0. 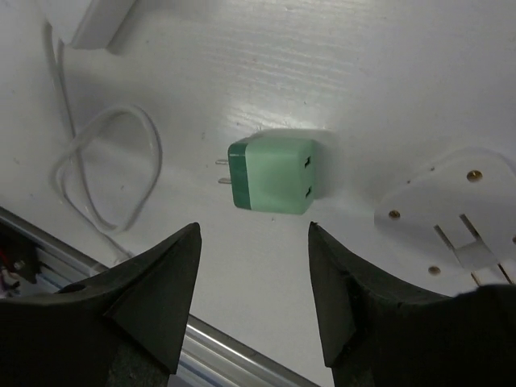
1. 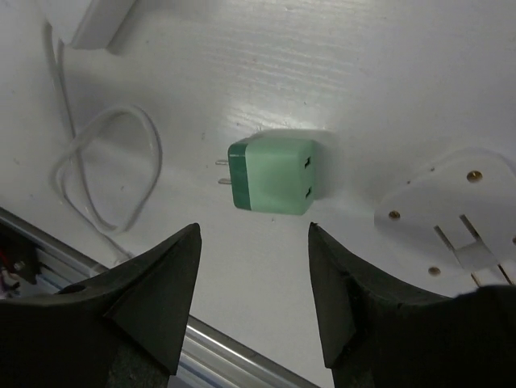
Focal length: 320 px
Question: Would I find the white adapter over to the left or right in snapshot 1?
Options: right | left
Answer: left

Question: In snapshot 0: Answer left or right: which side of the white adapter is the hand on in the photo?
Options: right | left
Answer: right

